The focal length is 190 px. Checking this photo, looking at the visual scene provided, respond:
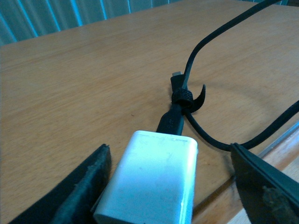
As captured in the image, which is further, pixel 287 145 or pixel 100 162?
pixel 287 145

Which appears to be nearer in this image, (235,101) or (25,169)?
(25,169)

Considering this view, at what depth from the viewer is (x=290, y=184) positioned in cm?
6.6

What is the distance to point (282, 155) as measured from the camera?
0.396 ft

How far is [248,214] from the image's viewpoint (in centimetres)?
8.3

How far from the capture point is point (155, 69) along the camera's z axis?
22.4 centimetres

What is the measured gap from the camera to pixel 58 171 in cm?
12.0

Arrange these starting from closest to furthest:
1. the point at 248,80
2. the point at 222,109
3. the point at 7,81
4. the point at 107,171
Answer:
the point at 107,171 → the point at 222,109 → the point at 248,80 → the point at 7,81

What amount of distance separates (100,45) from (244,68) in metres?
0.23

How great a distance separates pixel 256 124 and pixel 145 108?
0.09m

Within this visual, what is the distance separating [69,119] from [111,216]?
11.3 centimetres

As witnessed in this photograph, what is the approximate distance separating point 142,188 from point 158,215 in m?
0.01

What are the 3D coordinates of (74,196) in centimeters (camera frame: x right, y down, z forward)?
(-2.8, 3.0, 6.9)

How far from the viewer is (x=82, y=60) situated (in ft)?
0.90

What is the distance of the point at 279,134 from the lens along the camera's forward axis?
128 millimetres

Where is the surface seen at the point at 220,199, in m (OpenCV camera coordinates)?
(0.040, 0.047, 0.102)

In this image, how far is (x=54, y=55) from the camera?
0.998ft
